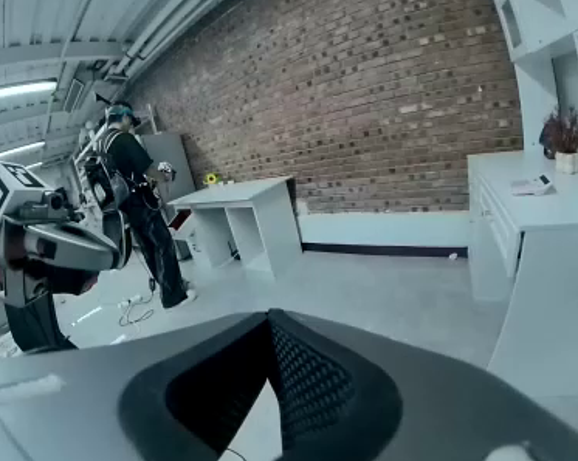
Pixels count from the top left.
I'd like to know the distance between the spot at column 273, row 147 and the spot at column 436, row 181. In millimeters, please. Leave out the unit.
1344
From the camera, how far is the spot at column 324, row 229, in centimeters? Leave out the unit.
207.9
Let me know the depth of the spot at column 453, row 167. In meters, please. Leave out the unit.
1.374
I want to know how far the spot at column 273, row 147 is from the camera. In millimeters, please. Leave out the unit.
2005
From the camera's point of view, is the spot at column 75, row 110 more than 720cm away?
No
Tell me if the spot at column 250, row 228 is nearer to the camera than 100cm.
No
